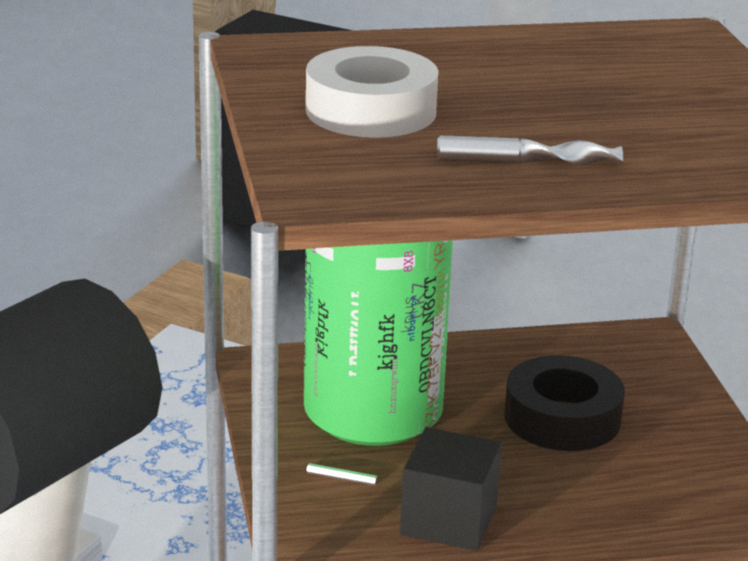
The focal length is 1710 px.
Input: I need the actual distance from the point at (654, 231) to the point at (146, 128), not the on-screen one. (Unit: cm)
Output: ~112.1 cm
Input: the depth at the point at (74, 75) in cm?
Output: ~393.1 cm
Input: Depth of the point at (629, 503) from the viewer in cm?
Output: ~78.0 cm
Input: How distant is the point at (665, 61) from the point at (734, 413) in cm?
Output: ~18.2 cm
